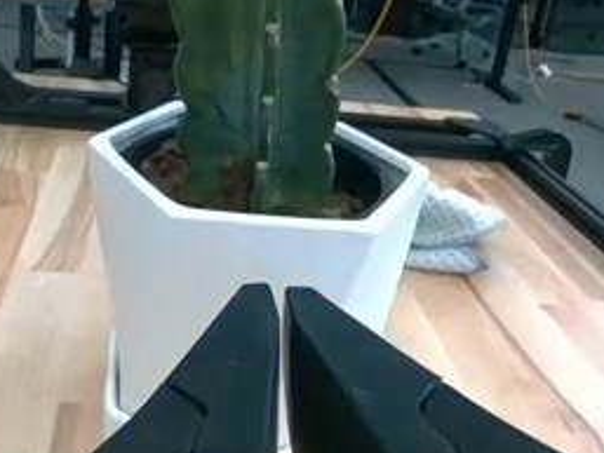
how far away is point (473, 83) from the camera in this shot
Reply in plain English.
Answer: Depth: 180.6 inches.
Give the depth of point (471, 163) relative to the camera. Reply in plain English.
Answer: Roughly 31.2 inches.
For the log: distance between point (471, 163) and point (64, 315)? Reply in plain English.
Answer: That's roughly 19.0 inches.
